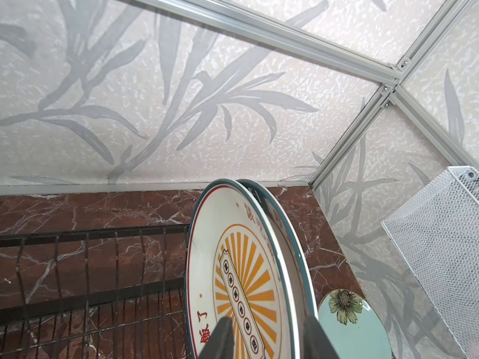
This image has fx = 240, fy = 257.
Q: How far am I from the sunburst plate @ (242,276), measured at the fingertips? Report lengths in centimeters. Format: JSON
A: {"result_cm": 12.1}
